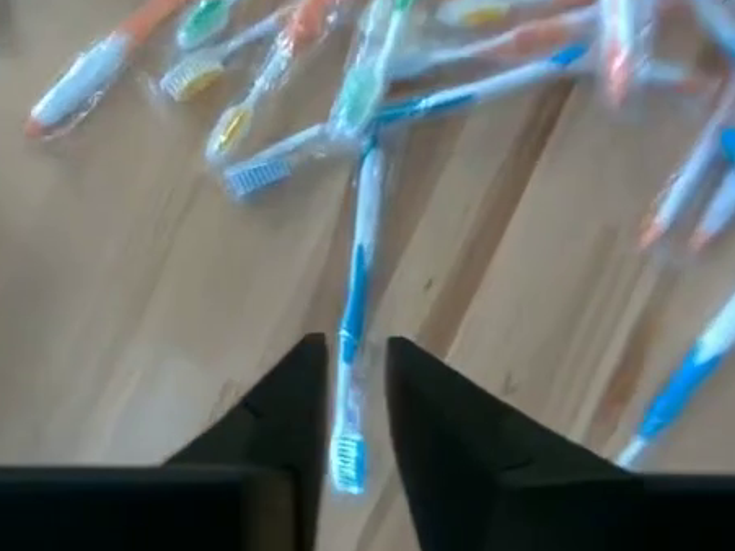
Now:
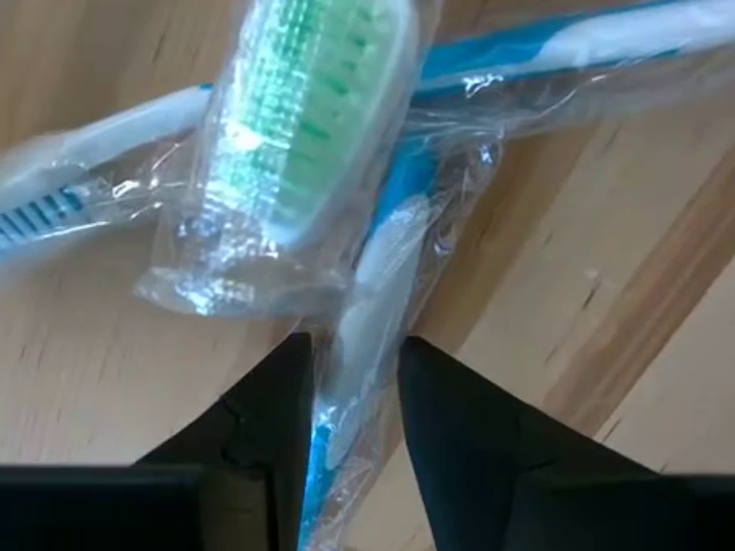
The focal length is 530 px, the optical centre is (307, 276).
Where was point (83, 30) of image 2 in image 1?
[291, 98]
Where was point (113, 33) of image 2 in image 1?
[300, 100]
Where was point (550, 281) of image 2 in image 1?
[454, 199]
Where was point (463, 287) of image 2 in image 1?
[419, 199]
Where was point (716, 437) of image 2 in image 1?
[546, 284]
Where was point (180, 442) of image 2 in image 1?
on the gripper
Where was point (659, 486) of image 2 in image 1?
on the gripper
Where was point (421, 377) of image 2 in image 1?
on the gripper
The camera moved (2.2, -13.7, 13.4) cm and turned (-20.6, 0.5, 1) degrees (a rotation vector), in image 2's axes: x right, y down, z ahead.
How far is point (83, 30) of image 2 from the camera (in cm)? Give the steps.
Match in image 1: (291, 98)
Lens distortion: small
Without the rotation = (291, 98) rotated by (20.6, -0.5, -1) degrees = (277, -155)
Disparity in x = 277 - 83 = 194 px
Pixels from centre = 277 - 307 = -30 px
Depth = (focal length · move right - pixels from centre · move ahead) / disparity = (530 · 2.2 - (-30) · 13.4) / 194 = (1166 - (-402)) / 194 = 1568 / 194 = 8.1 cm
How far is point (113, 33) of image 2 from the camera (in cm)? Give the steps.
Match in image 1: (300, 100)
Lens distortion: small
Without the rotation = (300, 100) rotated by (20.6, -0.5, -1) degrees = (288, -153)
Disparity in y = -153 - 33 = -186 px
Pixels from centre = -153 - 276 = -429 px
Depth = (focal length · move down - pixels from centre · move ahead) / disparity = (530 · (-13.7) - (-429) · 13.4) / (-186) = (-7261 - (-5748.6)) / (-186) = -1512.4 / (-186) = 8.1 cm
